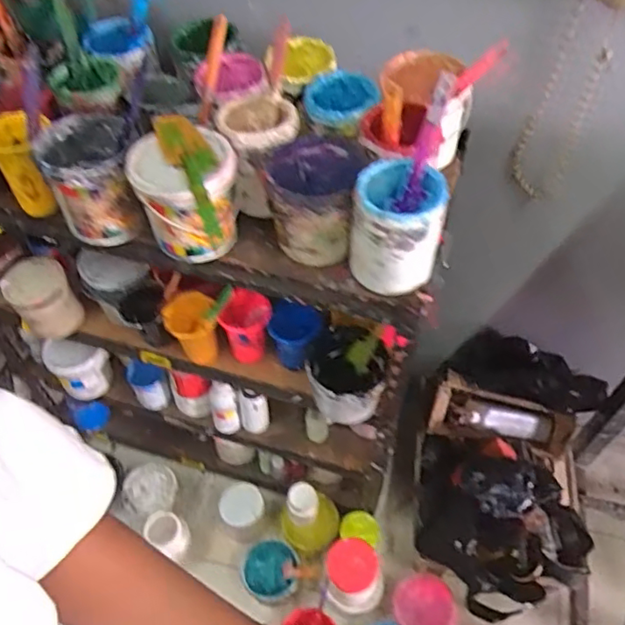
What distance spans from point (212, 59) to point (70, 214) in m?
0.303

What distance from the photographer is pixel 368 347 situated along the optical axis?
934 mm

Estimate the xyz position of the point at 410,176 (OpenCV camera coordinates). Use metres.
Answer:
(0.115, -0.160, 0.691)

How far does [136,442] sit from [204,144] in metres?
0.948

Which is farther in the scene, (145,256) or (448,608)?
(448,608)

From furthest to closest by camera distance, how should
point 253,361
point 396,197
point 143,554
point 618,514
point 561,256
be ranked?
point 618,514 > point 561,256 > point 253,361 > point 396,197 > point 143,554

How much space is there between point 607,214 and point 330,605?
0.940 m

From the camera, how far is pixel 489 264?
1248 millimetres

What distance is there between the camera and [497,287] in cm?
128.8

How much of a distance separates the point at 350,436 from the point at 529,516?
382mm

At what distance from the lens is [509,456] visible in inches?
49.39

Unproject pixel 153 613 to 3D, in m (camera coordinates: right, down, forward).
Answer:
(-0.122, 0.230, 0.449)

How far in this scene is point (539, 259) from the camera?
1.210 m

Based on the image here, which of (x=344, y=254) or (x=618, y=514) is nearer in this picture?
(x=344, y=254)

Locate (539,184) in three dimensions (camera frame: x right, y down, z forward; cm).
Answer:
(39.6, -22.4, 102.4)

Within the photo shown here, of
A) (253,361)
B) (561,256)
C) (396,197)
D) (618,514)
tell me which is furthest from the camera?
(618,514)

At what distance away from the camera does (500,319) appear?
4.417ft

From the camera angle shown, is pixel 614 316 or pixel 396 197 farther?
pixel 614 316

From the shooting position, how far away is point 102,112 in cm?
80.9

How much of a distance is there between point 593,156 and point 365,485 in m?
0.825

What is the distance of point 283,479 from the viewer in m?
1.373

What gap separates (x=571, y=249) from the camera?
1.169m

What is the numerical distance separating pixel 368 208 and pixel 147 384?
29.47 inches
